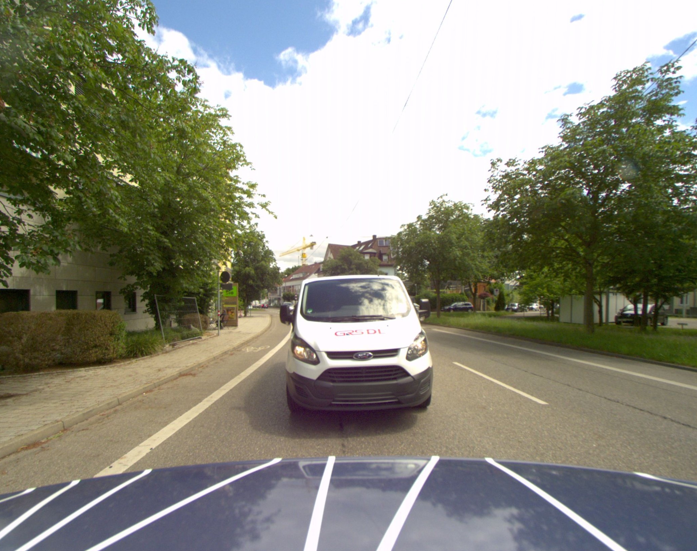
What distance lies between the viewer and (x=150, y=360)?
8.99 m

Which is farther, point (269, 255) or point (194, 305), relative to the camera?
point (269, 255)

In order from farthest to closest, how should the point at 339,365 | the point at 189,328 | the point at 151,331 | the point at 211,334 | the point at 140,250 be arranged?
the point at 211,334, the point at 189,328, the point at 151,331, the point at 140,250, the point at 339,365

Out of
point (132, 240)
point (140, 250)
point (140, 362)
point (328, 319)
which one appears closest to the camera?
point (328, 319)

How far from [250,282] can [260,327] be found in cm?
1288

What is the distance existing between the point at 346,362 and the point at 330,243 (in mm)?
58733

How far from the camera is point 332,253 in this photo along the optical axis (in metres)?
62.4

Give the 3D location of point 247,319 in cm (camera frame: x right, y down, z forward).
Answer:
(-989, 429, 2927)

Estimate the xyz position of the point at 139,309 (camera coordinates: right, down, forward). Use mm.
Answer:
(-9168, 1465, 12910)

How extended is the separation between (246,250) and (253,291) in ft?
16.8

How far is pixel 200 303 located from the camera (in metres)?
15.9

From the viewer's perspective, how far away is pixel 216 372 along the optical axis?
7684mm

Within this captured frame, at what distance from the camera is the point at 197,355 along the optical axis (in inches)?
391

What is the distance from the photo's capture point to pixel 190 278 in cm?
1055

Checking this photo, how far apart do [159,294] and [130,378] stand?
15.7 ft

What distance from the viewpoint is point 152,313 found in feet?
36.9

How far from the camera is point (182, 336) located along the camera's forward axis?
1326cm

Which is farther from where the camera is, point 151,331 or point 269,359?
point 151,331

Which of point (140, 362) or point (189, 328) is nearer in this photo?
point (140, 362)

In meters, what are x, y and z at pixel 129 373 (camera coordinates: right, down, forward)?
(-5.64, 2.49, 7.42)

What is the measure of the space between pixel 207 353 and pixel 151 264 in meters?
3.55

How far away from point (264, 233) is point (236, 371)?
29190mm

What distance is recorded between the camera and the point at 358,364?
3327 mm
